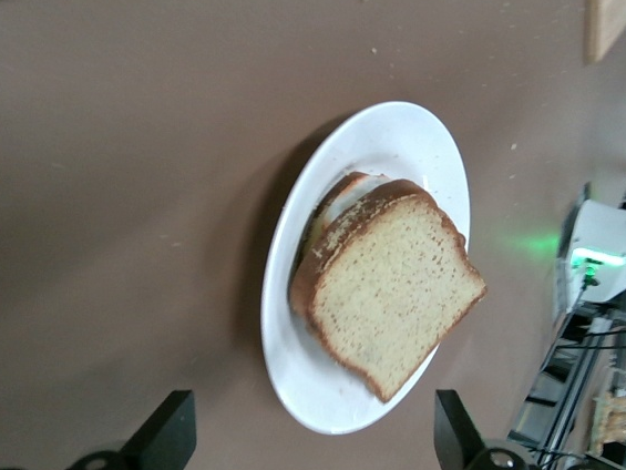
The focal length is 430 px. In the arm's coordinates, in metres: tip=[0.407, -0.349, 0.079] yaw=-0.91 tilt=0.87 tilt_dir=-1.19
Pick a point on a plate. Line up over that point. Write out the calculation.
Plate: pixel (394, 139)
Spot straight below the gripper: (193, 330)
Offset right in the picture: about 0.139 m
Offset up in the picture: about 0.086 m
Picture right, in the arm's axes = (cos(yaw), sin(yaw)) = (cos(-0.91), sin(-0.91)) = (0.614, -0.790)
Picture up, in the arm's axes = (-sin(yaw), cos(yaw)) = (0.790, 0.614)
Move = offset right * picture right + offset up * picture up = 0.139 * (0.614, -0.790) + 0.086 * (0.790, 0.614) = (0.153, -0.057) m
Target = tip + move = (0.407, -0.349) + (0.153, -0.057) = (0.560, -0.406) m
Length of the move = sqrt(0.153^2 + (-0.057)^2) = 0.163 m
Lined up already (within 0.02 m)? 0.163 >= 0.02, so no
